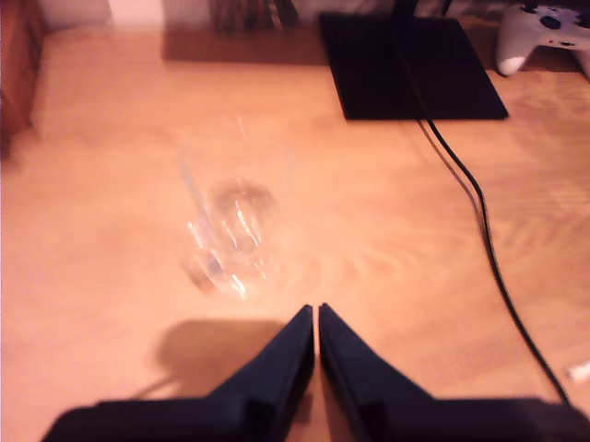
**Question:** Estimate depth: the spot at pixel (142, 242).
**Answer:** approx. 318 millimetres

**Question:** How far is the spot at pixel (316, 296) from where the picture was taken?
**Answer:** approx. 315 millimetres

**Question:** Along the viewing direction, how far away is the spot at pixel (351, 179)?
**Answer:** approx. 383 millimetres

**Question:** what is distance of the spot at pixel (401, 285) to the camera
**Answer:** approx. 330 millimetres

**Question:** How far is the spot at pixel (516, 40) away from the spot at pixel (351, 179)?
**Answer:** approx. 290 millimetres

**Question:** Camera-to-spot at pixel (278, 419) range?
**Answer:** approx. 76 millimetres

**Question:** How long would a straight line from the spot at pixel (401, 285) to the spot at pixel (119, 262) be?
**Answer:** approx. 215 millimetres

